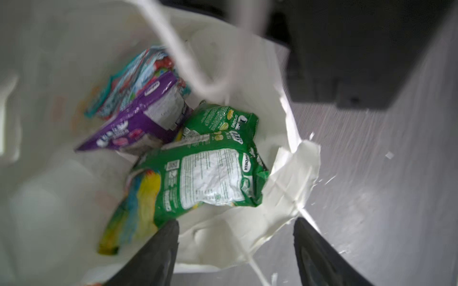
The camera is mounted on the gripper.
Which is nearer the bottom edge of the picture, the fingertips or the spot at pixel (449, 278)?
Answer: the spot at pixel (449, 278)
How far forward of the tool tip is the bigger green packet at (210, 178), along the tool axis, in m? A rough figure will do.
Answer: about 0.05 m
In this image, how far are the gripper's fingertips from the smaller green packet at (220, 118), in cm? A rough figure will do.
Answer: about 14 cm
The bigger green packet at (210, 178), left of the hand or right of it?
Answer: left
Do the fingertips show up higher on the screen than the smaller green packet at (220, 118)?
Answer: no
